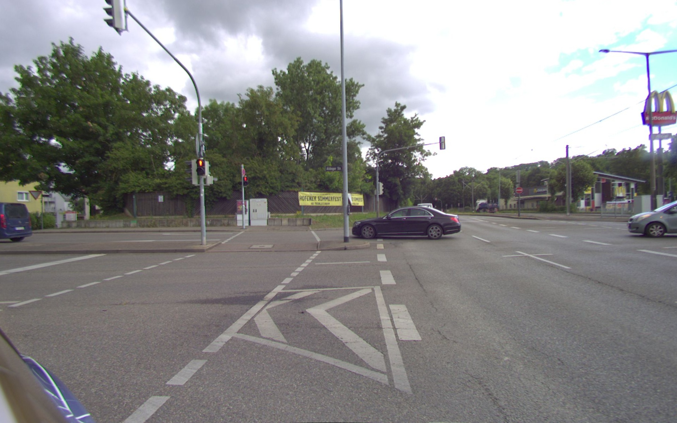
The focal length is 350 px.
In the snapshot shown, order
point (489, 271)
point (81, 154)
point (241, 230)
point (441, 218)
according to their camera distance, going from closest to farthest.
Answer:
point (489, 271)
point (441, 218)
point (241, 230)
point (81, 154)

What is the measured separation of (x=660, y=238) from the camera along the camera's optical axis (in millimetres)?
13336

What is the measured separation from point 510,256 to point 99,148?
1075 inches

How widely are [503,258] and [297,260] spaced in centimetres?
589

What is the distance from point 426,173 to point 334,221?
1973 centimetres

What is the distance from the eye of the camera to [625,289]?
5906 millimetres

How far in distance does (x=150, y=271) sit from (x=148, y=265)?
3.58 ft

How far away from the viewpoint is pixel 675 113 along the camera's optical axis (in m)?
43.7

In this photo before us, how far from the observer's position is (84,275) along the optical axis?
8.43 metres

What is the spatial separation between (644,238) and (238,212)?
21.1 m

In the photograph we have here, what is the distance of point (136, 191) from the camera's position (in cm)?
2384

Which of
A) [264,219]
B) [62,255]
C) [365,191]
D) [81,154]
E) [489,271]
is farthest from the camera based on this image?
[365,191]

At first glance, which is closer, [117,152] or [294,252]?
[294,252]

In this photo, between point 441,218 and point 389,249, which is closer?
point 389,249

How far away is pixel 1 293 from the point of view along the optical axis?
6.68 meters

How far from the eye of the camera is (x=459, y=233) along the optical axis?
50.7 ft

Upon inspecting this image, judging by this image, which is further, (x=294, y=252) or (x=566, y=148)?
(x=566, y=148)

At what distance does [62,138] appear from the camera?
1152 inches

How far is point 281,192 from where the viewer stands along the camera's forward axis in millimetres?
26302

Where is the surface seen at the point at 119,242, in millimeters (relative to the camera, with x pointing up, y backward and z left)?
(-1410, -15738, 9548)

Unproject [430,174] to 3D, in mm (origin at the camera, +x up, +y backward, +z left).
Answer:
(4010, -40792, -11244)

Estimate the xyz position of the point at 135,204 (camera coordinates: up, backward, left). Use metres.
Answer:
(0.40, -24.70, 13.91)

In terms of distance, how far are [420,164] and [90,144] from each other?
3052 centimetres
